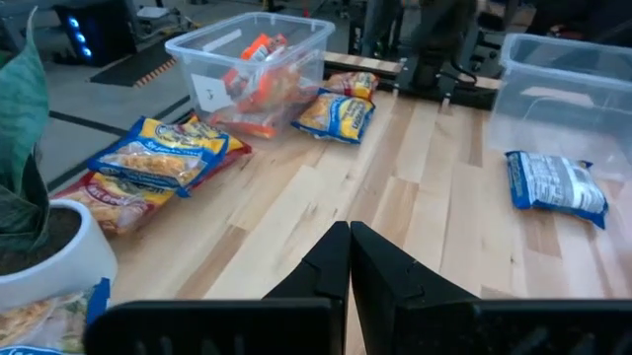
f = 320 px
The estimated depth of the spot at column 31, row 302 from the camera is 28cm.
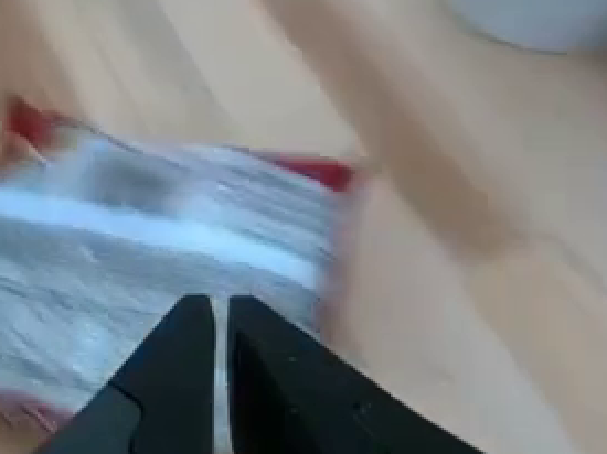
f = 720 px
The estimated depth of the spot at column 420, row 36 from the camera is 34cm.
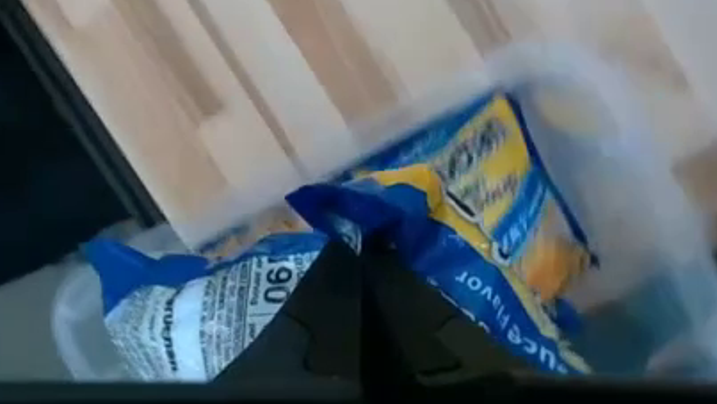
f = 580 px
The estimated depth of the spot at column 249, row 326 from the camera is 10cm.
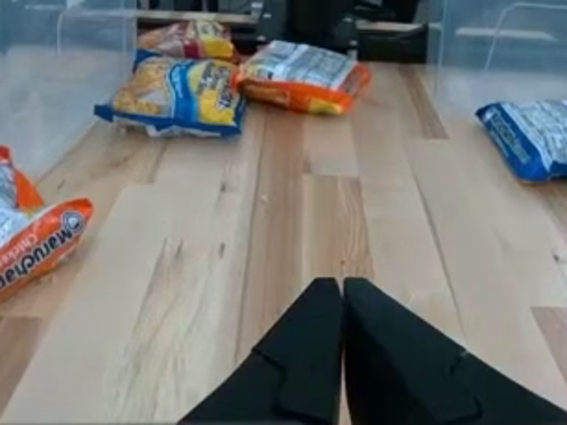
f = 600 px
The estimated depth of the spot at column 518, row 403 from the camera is 6cm.
